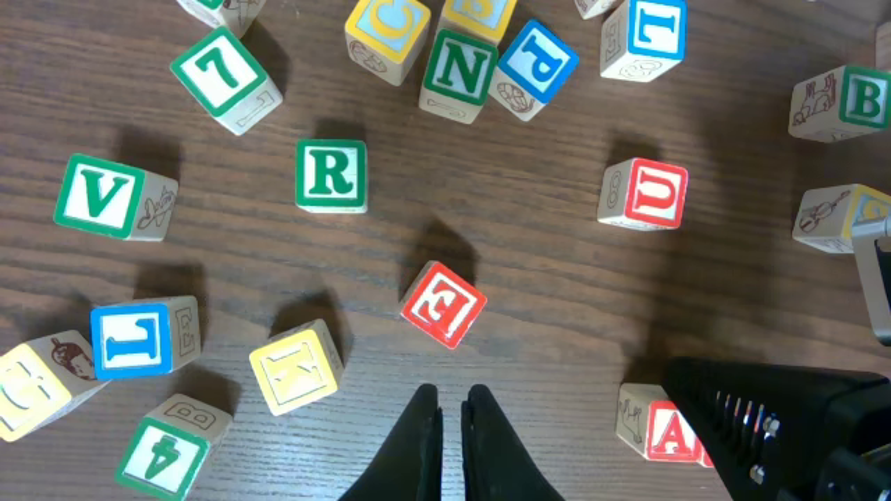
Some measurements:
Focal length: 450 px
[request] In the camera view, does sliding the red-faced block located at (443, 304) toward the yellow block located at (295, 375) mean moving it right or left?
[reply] left
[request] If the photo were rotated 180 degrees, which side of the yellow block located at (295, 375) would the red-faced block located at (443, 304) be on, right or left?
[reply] left
